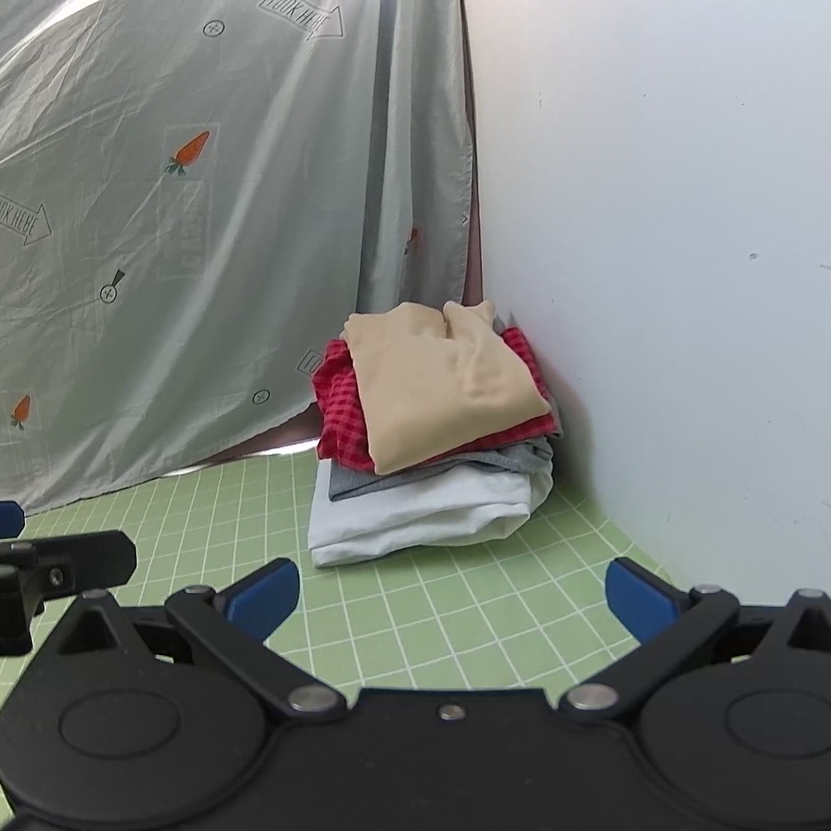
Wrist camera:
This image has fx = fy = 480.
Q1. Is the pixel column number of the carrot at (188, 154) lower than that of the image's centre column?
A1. yes

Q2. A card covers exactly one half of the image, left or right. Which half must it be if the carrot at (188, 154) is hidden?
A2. left

